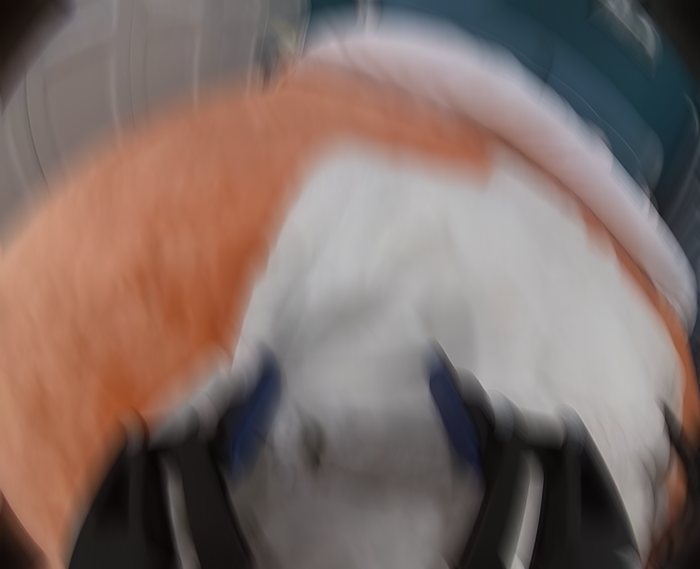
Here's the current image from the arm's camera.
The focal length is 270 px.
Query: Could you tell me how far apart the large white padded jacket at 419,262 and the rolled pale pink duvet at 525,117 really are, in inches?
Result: 22.1in.
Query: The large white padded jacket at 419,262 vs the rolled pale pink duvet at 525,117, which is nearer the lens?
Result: The large white padded jacket.
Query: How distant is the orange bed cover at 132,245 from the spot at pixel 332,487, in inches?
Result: 7.5in.
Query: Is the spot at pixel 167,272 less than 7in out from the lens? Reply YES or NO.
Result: YES.
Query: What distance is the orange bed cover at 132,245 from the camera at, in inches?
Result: 5.4in.
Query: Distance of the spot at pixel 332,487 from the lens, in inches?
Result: 3.9in.
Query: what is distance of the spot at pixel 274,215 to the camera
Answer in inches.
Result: 7.2in.
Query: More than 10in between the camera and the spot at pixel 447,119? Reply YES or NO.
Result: YES.
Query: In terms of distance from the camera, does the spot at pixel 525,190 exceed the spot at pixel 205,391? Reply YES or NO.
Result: YES.
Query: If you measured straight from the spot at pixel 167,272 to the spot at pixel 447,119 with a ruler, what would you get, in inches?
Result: 24.5in.
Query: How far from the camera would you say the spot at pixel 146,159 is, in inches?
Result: 7.5in.
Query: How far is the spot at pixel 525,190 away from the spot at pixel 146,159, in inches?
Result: 15.5in.
